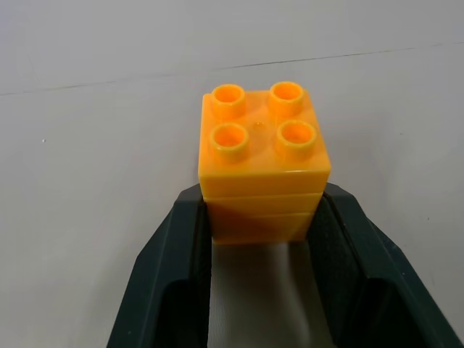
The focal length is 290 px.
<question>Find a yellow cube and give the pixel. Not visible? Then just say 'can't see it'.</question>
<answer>[264, 163]</answer>
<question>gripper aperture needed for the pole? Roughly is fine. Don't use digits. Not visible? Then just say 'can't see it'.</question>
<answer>can't see it</answer>
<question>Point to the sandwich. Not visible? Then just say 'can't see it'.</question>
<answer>can't see it</answer>
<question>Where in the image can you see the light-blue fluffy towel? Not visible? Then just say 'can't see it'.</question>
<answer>can't see it</answer>
